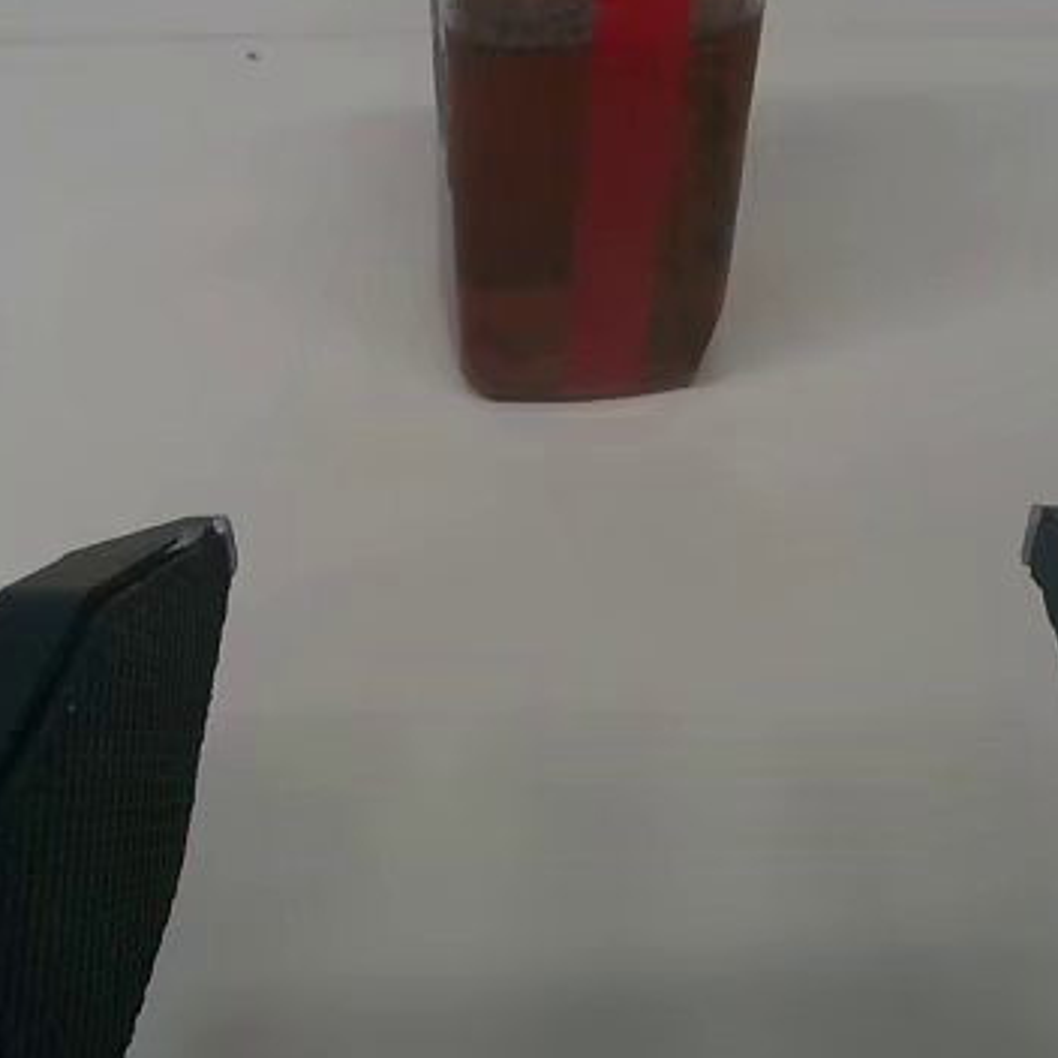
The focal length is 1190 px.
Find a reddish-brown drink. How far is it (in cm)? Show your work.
Location: (518, 202)
Edge pixels: (434, 61), (755, 61)
Apparent span = 755 - 434 = 321 px
True span ≈ 4.3 cm
Depth = focal length × true span / apparent span = 1190 × 4.3 / 321 = 15.9 cm
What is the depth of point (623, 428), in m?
0.18
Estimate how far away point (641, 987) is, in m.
0.11
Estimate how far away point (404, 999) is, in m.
0.10
